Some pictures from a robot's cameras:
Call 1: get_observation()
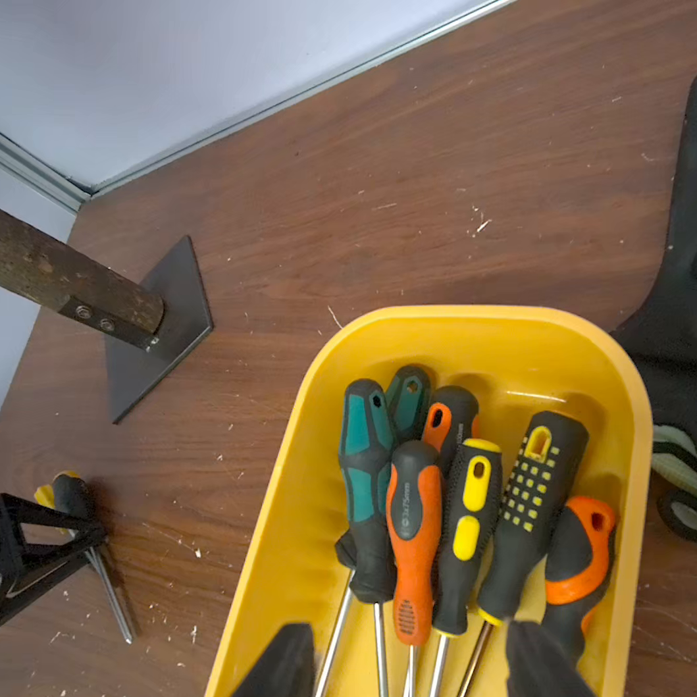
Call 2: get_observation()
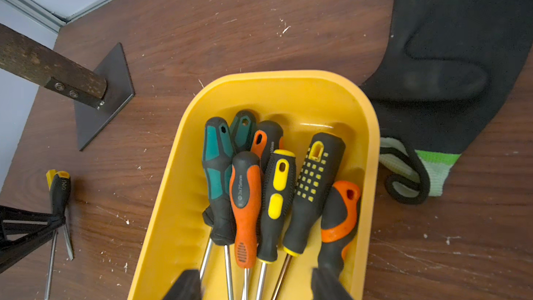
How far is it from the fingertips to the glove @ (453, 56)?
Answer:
209 mm
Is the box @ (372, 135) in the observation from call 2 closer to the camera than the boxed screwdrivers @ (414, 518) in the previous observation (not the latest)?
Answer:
yes
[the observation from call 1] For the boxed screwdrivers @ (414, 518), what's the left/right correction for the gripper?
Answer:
right: 5 mm
